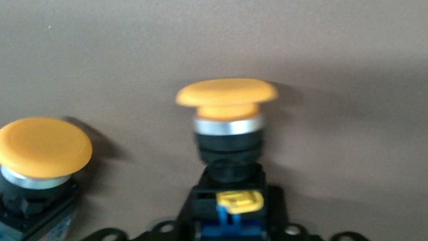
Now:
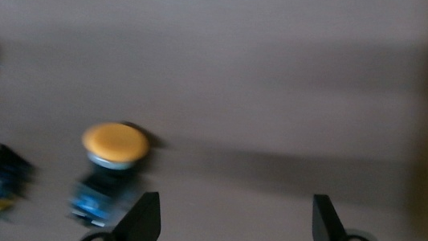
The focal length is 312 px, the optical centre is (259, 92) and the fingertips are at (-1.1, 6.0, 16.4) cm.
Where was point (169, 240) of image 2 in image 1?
out of view
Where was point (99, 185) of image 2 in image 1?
[9, 212]
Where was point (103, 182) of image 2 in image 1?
[16, 208]
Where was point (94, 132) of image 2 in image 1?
[8, 132]
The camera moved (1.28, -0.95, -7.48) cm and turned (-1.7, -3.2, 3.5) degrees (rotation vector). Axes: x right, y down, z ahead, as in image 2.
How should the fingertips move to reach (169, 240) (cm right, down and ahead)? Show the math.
Match in image 1: out of view, so can't triangulate
Depth by eye ≈ 26.7 cm
Right of the camera ≈ -7.8 cm
Down from the camera ≈ 12.8 cm
From the fingertips = (right, down, depth) - fingertips = (-7.8, 12.8, 26.7) - (-1.1, 6.0, 16.4) = (-6.7, 6.8, 10.3) cm
Would closing now pinch that exact spot? no
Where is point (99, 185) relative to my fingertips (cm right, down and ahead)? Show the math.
Match in image 1: (9, 212)
Lens distortion: small
Without the rotation = (9, 212) rotated by (1.7, 3.2, -3.5) degrees = (46, 211)
Disparity in x = 46 - 99 = -53 px
Pixels from centre = 46 - 259 = -213 px
Depth = (focal length · move right - pixels from centre · move ahead) / disparity = (312 · 1.28 - (-213) · (-7.48)) / (-53) = (399.36 - 1593.24) / (-53) = -1193.88 / (-53) = 22.5 cm
Right of the camera ≈ -11.7 cm
Down from the camera ≈ 6.8 cm
From the fingertips = (right, down, depth) - fingertips = (-11.7, 6.8, 22.5) - (-1.1, 6.0, 16.4) = (-10.6, 0.8, 6.1) cm
Would closing now pinch that exact spot? no
